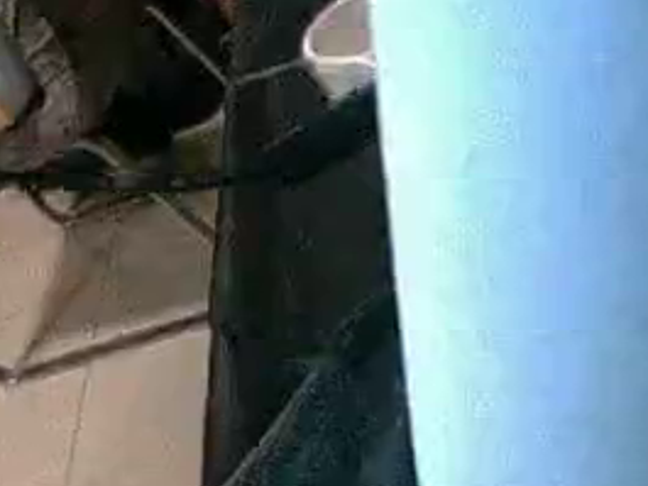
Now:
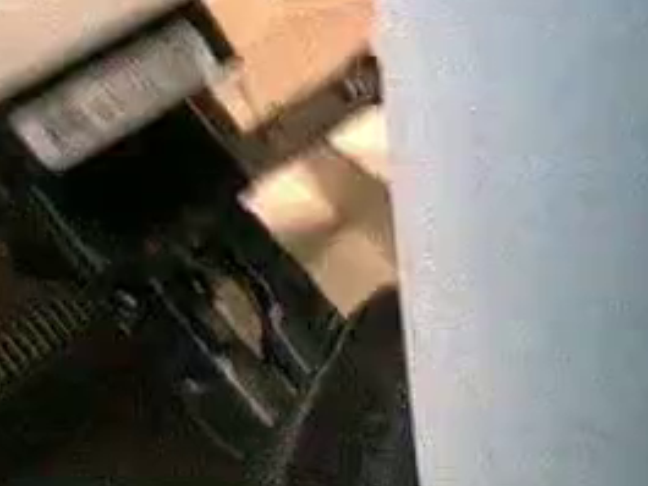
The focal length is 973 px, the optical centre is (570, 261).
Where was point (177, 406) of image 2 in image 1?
hidden
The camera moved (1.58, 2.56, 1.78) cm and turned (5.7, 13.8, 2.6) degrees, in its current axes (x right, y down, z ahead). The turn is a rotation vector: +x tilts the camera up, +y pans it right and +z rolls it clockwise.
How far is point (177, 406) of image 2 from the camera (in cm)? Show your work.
Match in image 1: hidden, so can't triangulate
Depth ≈ 26.9 cm
